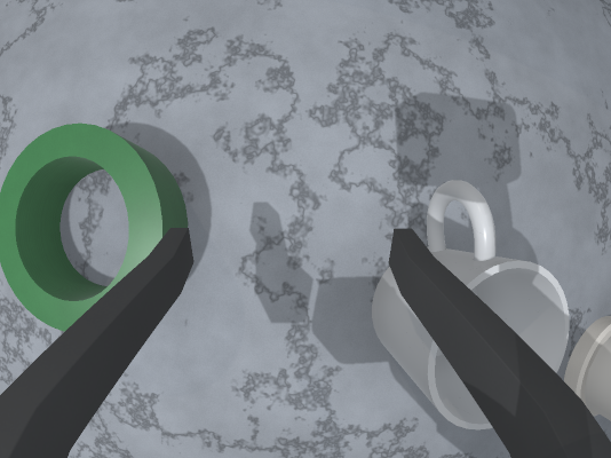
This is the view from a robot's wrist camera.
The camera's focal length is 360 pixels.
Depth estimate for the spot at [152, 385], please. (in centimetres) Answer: Maybe 20.6 cm.
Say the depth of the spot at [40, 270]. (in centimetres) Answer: Somewhere near 16.5 cm.
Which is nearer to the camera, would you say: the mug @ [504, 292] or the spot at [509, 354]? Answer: The spot at [509, 354] is closer to the camera.
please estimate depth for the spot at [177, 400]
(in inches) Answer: Maybe 8.2 in.
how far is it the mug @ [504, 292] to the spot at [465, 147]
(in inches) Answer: About 3.8 in, straight-line.
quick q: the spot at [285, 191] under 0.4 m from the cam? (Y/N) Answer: Y
